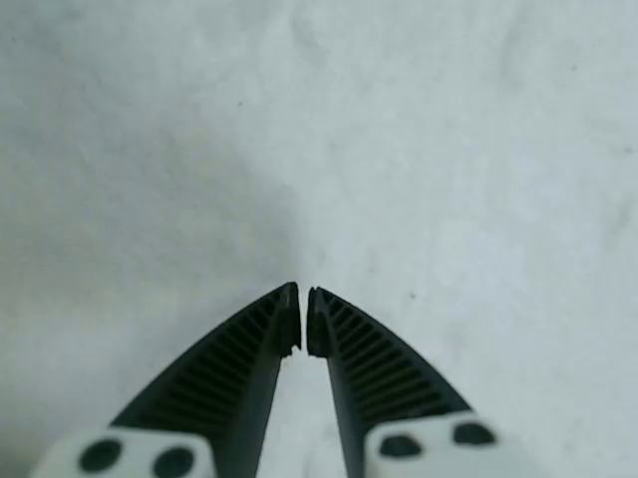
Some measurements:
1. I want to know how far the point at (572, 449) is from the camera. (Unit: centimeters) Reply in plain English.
The camera sees the point at (572, 449) at a depth of 16 centimeters.
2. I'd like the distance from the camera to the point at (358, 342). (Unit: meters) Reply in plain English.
Measured from the camera, the point at (358, 342) is 0.10 meters away.
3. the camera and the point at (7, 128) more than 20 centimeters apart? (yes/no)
No.
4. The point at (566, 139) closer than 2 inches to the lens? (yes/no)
No.
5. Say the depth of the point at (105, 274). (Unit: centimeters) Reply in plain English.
Along the camera's viewing axis, the point at (105, 274) is 13 centimeters out.
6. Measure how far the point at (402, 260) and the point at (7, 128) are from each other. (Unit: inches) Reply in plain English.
In the real scene, the point at (402, 260) and the point at (7, 128) are separated by 4 inches, point to point.
